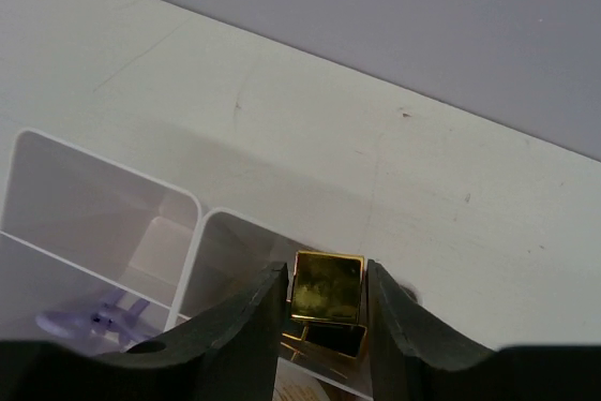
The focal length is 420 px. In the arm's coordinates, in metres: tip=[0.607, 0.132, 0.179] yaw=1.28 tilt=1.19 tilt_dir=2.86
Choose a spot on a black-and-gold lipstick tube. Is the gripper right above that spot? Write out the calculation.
Black-and-gold lipstick tube: pixel (328, 290)
Where the gripper would land: (325, 272)
Offset right in the picture ≈ 0.001 m
Offset up in the picture ≈ -0.008 m
Picture right, in the arm's axes = (cos(yaw), sin(yaw)) = (cos(1.28), sin(1.28)) = (0.287, 0.958)
Picture up, in the arm's axes = (-sin(yaw), cos(yaw)) = (-0.958, 0.287)
Move = offset right × picture right + offset up × picture up = 0.001 × (0.287, 0.958) + (-0.008) × (-0.958, 0.287) = (0.008, -0.001) m
New position = tip + move = (0.607, 0.132) + (0.008, -0.001) = (0.615, 0.131) m
Length of the move = √(0.008² + (-0.001)²) = 0.008 m
Lined up (within 0.02 m)? 0.008 < 0.02, so yes
